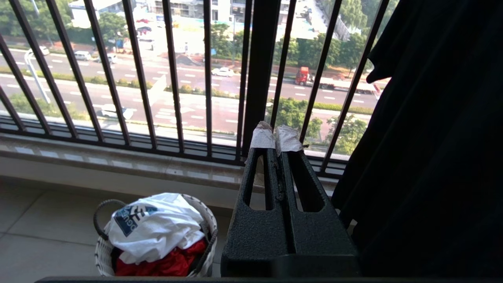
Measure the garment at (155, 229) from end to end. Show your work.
True size ~ 19.5 cm
Edge pixels: (143, 198), (166, 254)
Size in the image = sqrt((166 - 143)**2 + (254 - 198)**2) = 61 px
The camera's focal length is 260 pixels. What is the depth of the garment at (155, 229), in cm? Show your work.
Distance from the camera = focal length * true size / size in the image = 260 * 19.5 / 61 = 83.1 cm
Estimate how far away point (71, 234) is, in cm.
116.8
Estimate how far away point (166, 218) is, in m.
0.785
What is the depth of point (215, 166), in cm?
118.5
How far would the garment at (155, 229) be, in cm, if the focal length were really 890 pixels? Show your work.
Distance from the camera = focal length * true size / size in the image = 890 * 19.5 / 61 = 284.5 cm
